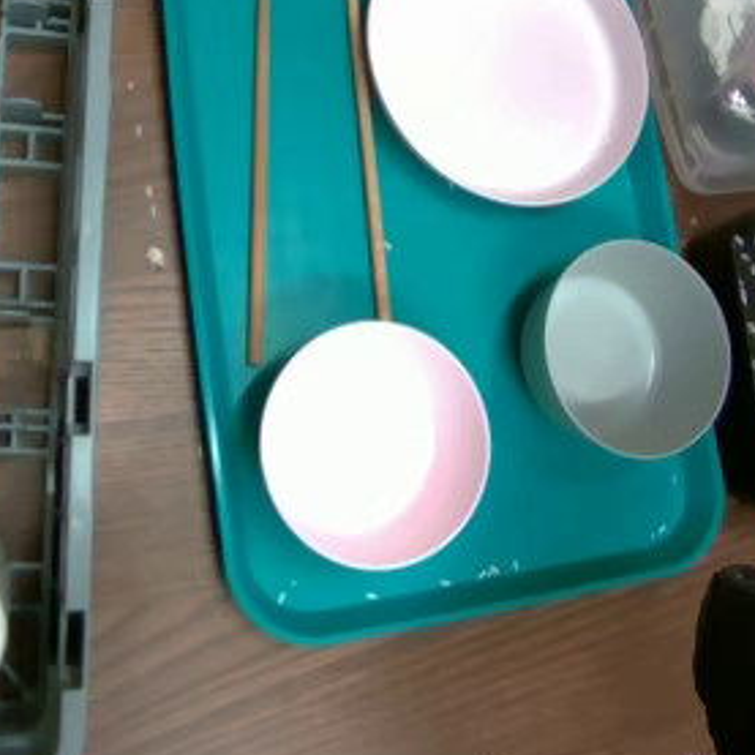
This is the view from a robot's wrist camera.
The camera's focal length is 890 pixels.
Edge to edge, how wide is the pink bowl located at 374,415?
11.7 centimeters.
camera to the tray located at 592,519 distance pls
50.9 centimeters.
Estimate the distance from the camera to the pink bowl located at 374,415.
46.2 centimeters.
